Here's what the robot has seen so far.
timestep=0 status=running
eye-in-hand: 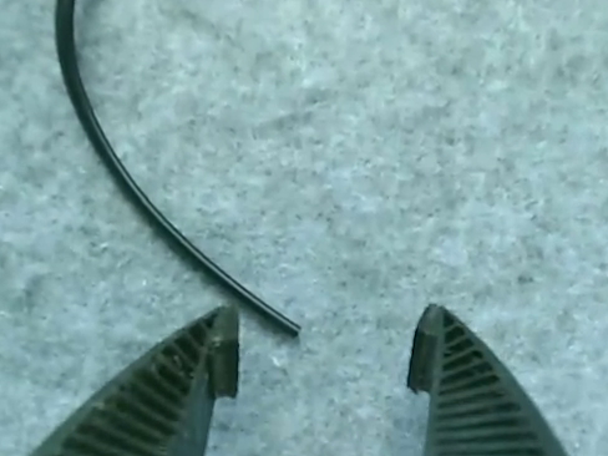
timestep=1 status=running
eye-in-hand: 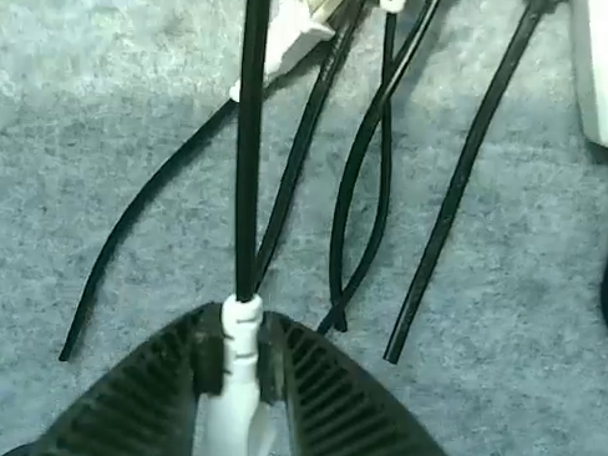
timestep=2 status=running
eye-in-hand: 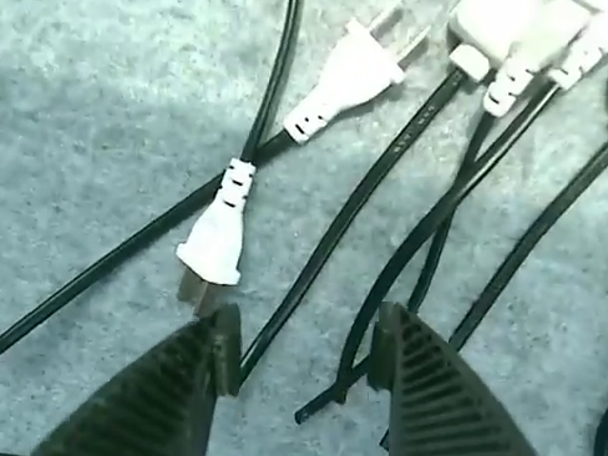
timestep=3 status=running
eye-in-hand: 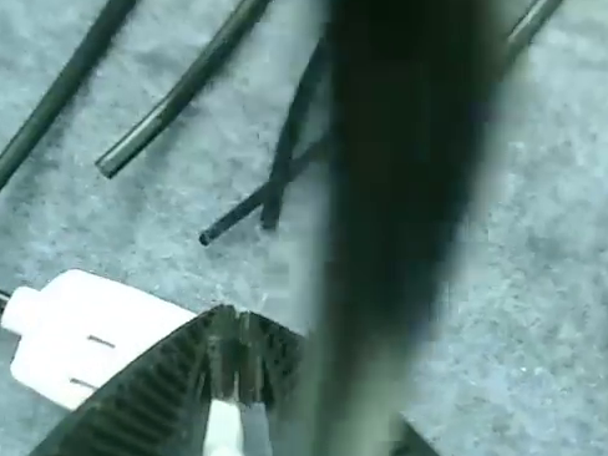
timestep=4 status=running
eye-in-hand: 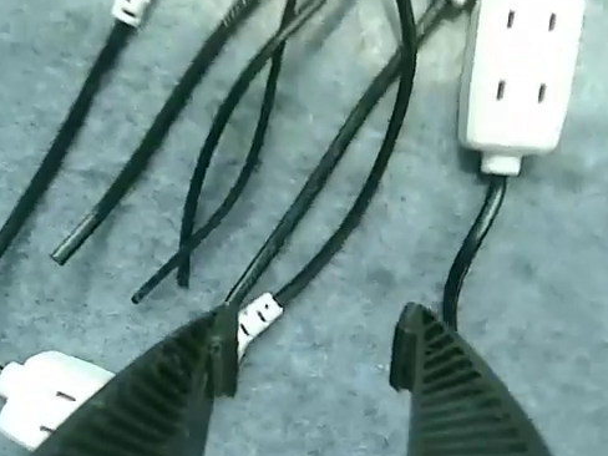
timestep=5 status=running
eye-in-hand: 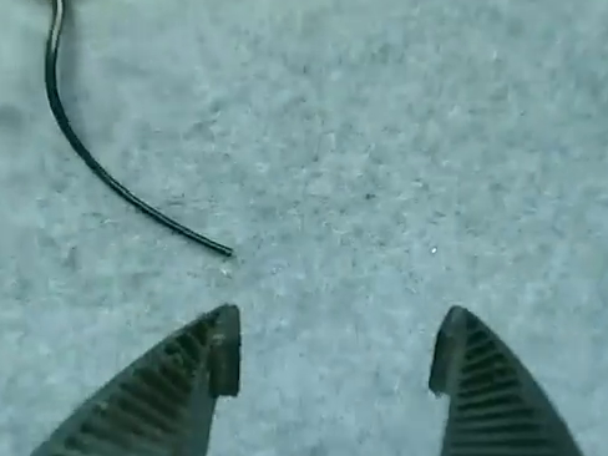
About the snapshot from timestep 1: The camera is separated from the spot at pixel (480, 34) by 7.2 in.
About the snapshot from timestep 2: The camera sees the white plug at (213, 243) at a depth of 7.0 in.
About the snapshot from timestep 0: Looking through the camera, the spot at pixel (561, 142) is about 5.7 in away.
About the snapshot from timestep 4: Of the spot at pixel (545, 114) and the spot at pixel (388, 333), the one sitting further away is the spot at pixel (388, 333).
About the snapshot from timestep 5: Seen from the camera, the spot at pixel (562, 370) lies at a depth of 9.3 in.
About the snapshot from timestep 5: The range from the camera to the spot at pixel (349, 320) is 8.9 in.
